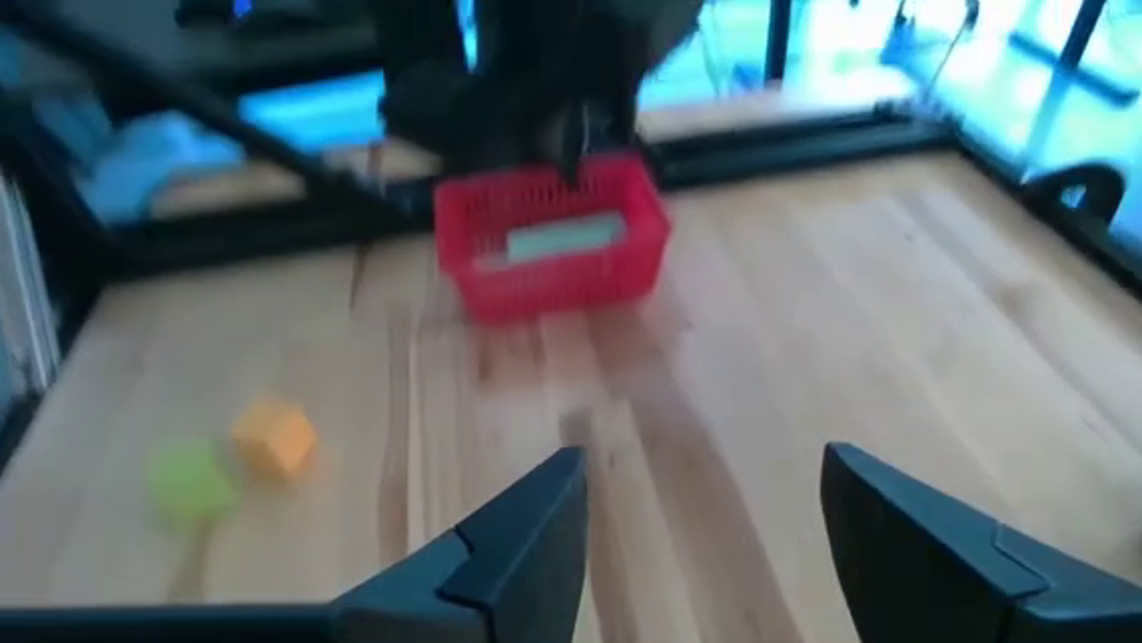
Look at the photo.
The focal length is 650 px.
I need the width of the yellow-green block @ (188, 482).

37 mm

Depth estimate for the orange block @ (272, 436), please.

346 mm

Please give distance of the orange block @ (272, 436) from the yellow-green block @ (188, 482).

46 mm

